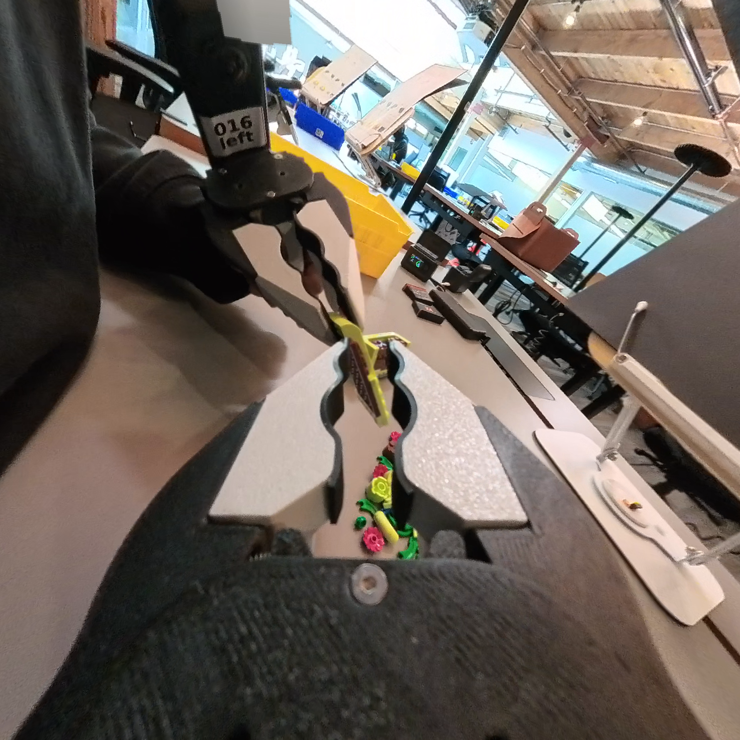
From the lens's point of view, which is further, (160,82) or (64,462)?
(160,82)

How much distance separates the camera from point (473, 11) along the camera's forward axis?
14.599ft

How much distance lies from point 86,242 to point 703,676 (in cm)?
57.5

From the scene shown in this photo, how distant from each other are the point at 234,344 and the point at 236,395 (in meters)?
0.059

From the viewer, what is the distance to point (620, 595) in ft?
0.172

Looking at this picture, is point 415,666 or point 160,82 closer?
point 415,666

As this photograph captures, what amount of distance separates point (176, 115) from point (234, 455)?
825mm

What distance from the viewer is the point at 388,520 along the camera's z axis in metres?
0.220

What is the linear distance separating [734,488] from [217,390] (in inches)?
16.89

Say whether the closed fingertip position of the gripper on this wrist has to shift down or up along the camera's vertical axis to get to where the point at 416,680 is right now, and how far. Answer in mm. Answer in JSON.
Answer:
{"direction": "down", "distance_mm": 55}

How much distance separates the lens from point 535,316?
1.984m

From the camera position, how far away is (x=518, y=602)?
4.8 centimetres

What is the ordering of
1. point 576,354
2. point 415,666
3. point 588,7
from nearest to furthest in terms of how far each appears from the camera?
1. point 415,666
2. point 576,354
3. point 588,7

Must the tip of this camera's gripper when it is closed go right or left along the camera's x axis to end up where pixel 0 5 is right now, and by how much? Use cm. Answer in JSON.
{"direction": "left", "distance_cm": 14.6}

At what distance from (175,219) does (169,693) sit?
29.5 centimetres

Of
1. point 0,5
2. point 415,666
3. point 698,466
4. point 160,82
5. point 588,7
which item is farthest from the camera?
point 588,7

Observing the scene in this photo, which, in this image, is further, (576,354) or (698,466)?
(576,354)

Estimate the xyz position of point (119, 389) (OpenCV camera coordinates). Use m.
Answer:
(-0.158, 0.012, 0.196)

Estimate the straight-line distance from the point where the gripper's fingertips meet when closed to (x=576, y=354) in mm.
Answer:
2262

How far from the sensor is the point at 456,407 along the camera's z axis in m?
0.093

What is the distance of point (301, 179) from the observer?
0.212 meters

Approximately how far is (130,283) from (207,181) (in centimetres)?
12.6

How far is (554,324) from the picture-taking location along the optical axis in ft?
5.866

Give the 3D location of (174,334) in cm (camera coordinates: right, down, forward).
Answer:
(-15.7, -2.9, 24.9)

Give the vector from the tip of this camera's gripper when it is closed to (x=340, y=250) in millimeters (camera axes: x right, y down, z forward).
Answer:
(-18, -58, 35)

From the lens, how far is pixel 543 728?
0.122ft

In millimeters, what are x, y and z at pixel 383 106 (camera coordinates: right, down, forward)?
(54, -1072, 1266)
